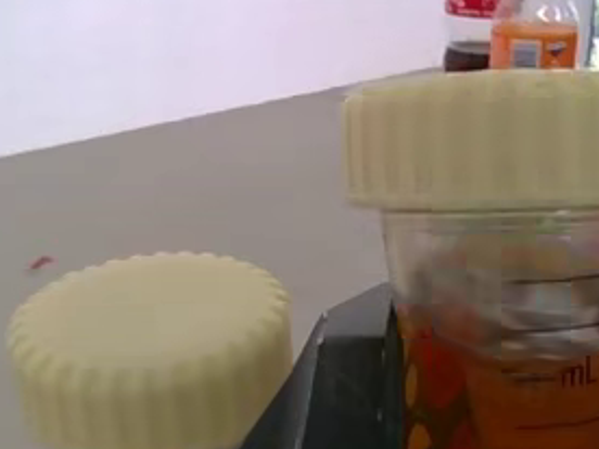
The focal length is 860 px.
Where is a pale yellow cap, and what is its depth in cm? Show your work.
Pixel: (150, 361)
Endpoints: (15, 375), (289, 344)
Apparent span = √((289 - 15)² + (375 - 344)²) = 276 px
True span ≈ 3.4 cm
Depth = focal length · true span / apparent span = 860 · 3.4 / 276 = 10.6 cm
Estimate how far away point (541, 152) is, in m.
0.07
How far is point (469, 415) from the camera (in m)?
0.08
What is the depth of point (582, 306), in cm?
8.1
